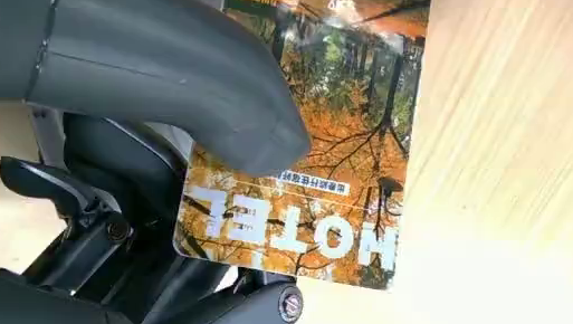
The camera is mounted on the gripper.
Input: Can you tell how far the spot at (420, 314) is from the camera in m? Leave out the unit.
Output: 0.283
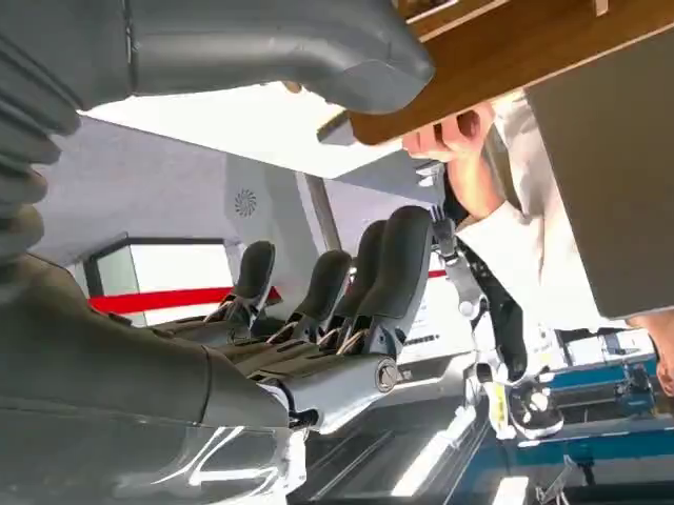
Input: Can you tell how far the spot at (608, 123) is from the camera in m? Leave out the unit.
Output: 0.268
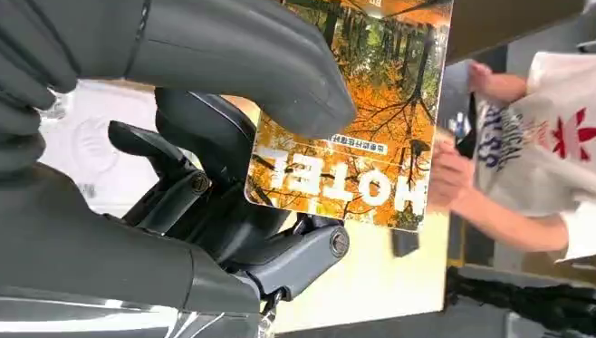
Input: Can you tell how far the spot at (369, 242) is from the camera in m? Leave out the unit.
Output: 0.512
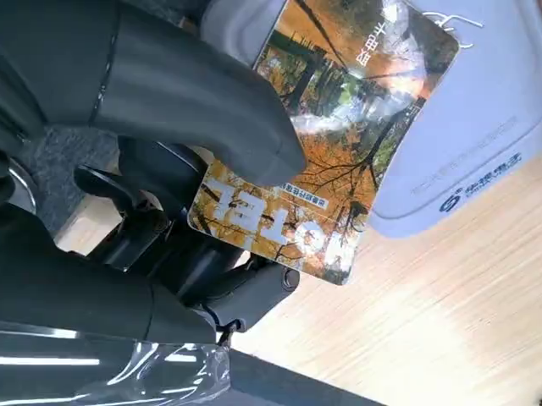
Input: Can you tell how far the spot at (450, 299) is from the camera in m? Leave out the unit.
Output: 0.237
